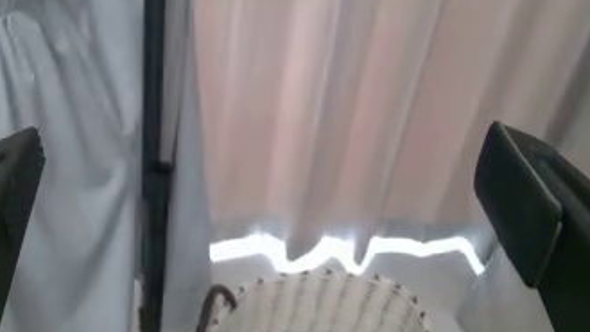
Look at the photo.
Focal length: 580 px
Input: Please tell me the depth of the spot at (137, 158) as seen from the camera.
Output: 64.0 centimetres.
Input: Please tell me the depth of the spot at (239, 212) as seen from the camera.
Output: 161.7 centimetres.
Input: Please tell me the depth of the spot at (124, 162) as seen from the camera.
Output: 62.6 centimetres.
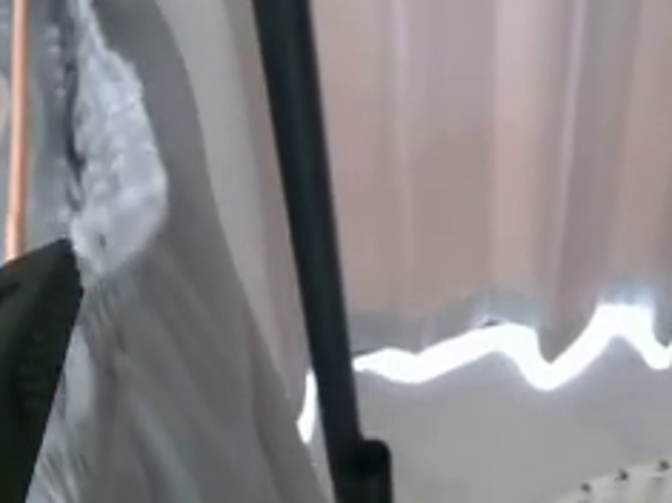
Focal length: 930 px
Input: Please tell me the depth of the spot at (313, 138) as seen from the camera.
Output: 41.2 centimetres.
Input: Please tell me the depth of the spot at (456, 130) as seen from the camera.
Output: 122.4 centimetres.
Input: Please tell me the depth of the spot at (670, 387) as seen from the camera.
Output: 148.2 centimetres.
